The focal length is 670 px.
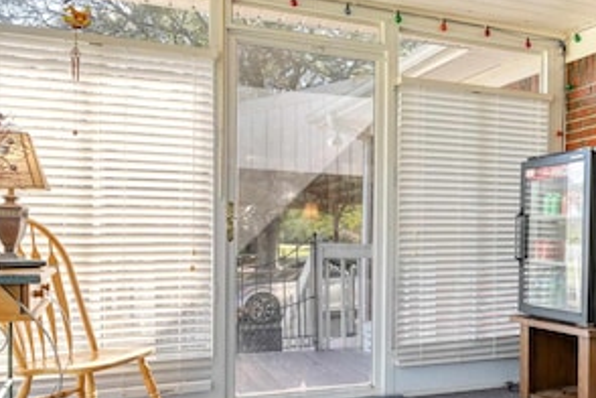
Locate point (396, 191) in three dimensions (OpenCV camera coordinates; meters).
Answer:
(0.60, -0.04, 3.97)

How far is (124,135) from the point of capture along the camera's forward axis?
11.8 feet

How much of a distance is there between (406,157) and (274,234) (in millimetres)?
912

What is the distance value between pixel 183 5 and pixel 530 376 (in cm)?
283

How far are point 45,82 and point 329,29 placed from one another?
1.53 m

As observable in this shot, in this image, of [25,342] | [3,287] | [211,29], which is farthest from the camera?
[211,29]

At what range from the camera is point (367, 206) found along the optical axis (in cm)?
400

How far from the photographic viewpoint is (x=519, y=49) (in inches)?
169

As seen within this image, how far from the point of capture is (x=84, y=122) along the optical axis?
354 cm

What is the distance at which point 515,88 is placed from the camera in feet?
14.3

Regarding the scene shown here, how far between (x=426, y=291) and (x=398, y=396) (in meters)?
0.66

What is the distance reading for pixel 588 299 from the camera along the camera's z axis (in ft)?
10.3

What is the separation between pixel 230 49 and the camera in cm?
379

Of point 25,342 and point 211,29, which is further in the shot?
point 211,29

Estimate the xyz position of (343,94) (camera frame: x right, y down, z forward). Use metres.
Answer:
(0.29, -0.62, 4.03)

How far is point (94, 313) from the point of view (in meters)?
3.51

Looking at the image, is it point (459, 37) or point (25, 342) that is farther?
point (459, 37)

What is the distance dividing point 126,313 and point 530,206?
2.31 m

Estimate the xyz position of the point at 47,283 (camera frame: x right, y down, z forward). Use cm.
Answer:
(-105, 37, 316)

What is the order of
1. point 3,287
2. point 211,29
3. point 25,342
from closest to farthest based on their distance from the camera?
point 3,287, point 25,342, point 211,29

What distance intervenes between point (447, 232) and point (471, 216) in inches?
8.1

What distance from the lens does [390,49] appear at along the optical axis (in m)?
4.04

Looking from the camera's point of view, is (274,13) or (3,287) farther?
(274,13)
